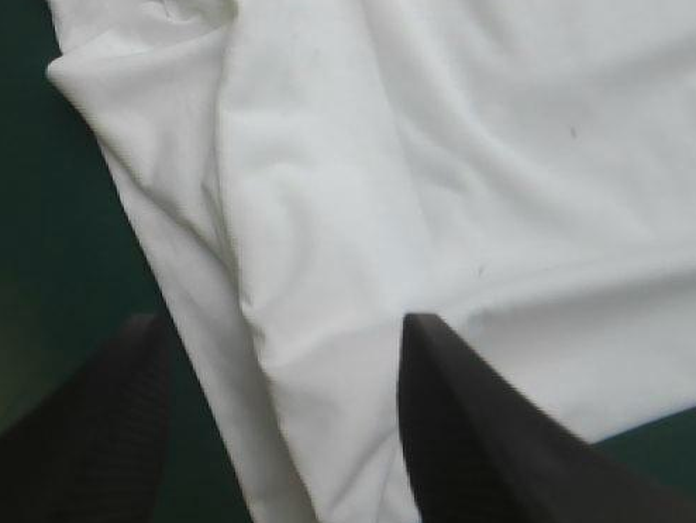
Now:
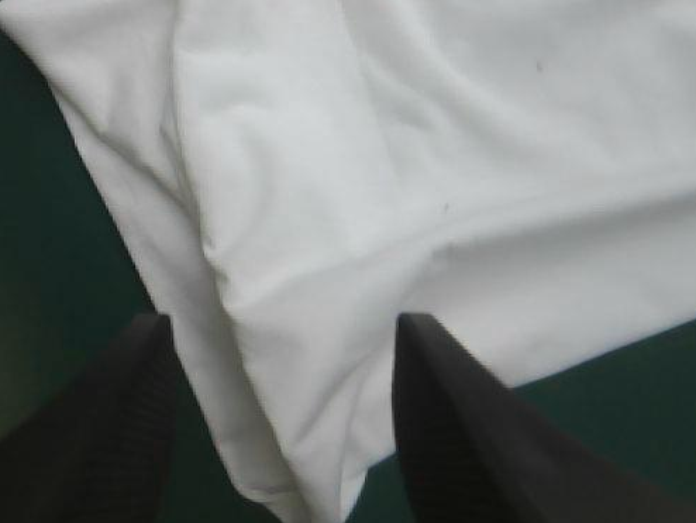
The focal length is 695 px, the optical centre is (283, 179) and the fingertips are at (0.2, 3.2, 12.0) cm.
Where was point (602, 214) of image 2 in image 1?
[637, 284]
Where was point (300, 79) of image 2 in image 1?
[338, 140]
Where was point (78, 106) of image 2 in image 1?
[123, 161]
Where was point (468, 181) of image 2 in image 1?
[503, 245]
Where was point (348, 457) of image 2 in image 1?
out of view
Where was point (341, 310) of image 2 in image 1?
[376, 373]
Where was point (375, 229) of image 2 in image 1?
[410, 291]
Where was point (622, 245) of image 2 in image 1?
[658, 315]
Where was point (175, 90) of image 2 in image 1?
[217, 149]
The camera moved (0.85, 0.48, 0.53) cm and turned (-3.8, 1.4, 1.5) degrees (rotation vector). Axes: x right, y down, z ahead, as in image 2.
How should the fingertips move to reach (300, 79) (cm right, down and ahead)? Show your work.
In image 1: (338, 140)
Lens distortion: small
Corrected for the turn = (338, 140) rotated by (3.8, -1.4, -1.5) degrees = (320, 92)
Parallax in x = 320 - 300 = 20 px
Pixels from centre = 320 - 283 = 37 px
Depth = (focal length × move right - pixels from centre × move ahead) / parallax = (695 × 0.85 - 37 × 0.53) / 20 = (590.75 - 19.61) / 20 = 571.14 / 20 = 28.6 cm
Right of the camera = (x - centre x) × depth / focal length = (300 - 283) × 28.6 / 695 = 0.7 cm
Down from the camera = (y - centre y) × depth / focal length = (79 - 179) × 28.6 / 695 = -4.1 cm
From the fingertips = (right, down, depth) - fingertips = (0.7, -4.1, 28.6) - (0.2, 3.2, 12.0) = (0.5, -7.3, 16.6) cm
Would the fingertips close on that exact spot? no
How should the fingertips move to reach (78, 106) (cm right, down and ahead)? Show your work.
In image 1: (123, 161)
Lens distortion: small
Corrected for the turn = (123, 161) rotated by (3.8, -1.4, -1.5) degrees = (103, 119)
Parallax in x = 103 - 78 = 25 px
Pixels from centre = 103 - 283 = -180 px
Depth = (focal length × move right - pixels from centre × move ahead) / parallax = (695 × 0.85 - (-180) × 0.53) / 25 = (590.75 - (-95.4)) / 25 = 686.15 / 25 = 27.4 cm
Right of the camera = (x - centre x) × depth / focal length = (78 - 283) × 27.4 / 695 = -8.1 cm
Down from the camera = (y - centre y) × depth / focal length = (106 - 179) × 27.4 / 695 = -2.9 cm
From the fingertips = (right, down, depth) - fingertips = (-8.1, -2.9, 27.4) - (0.2, 3.2, 12.0) = (-8.3, -6.1, 15.4) cm
Would the fingertips close on that exact spot? no
